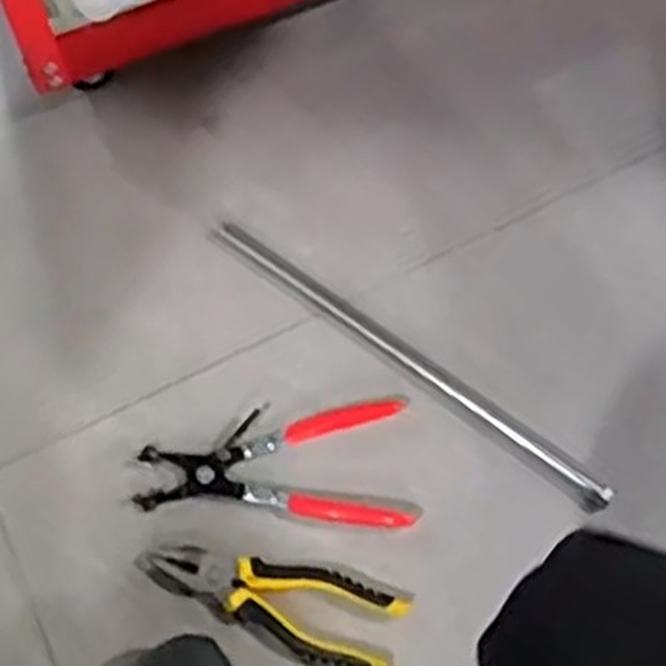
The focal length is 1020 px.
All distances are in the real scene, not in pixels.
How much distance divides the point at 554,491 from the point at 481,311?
0.157 metres

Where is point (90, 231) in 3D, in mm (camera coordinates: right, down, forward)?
(-204, -86, 839)

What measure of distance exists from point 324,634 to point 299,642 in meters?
0.019

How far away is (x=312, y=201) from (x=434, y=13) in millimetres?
201

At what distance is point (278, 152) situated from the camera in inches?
34.17

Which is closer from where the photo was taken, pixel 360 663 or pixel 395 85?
pixel 360 663

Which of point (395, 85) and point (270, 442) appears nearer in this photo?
point (270, 442)

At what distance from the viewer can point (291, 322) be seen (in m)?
0.823

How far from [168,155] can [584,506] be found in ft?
1.438

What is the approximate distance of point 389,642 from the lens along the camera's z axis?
0.746m

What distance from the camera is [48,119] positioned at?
2.840ft

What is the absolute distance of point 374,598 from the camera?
0.755 m

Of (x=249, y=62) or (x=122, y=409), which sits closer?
(x=122, y=409)

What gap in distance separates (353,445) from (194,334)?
0.157 metres

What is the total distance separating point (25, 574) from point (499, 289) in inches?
17.07

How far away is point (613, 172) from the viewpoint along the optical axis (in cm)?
87.1

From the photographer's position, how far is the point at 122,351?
0.822m

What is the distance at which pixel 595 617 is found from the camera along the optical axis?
1.360 ft

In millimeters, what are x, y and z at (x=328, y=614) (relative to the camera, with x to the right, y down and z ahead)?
(-4, 200, 752)

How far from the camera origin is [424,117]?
0.882 metres

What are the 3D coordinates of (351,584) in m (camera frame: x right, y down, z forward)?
(0.012, 0.180, 0.757)
